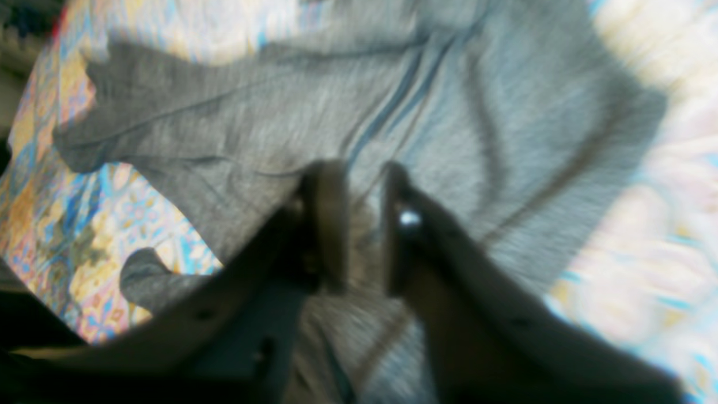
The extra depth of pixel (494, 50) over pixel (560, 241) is 42 mm.
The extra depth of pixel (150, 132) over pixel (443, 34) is 135 mm.
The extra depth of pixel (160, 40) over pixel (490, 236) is 212 mm.
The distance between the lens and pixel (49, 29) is 586 mm.
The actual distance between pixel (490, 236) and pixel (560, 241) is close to 42 mm.
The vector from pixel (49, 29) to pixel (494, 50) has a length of 797 mm.
